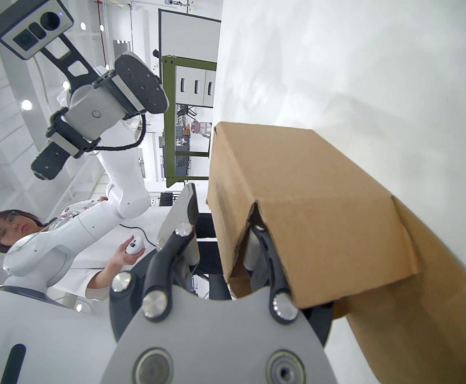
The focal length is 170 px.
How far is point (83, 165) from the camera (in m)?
5.002
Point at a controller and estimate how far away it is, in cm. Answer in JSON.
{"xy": [136, 244], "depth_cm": 72.1}
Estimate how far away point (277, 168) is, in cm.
8.9
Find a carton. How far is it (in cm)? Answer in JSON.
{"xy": [348, 244], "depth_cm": 6.8}
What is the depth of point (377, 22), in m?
0.083
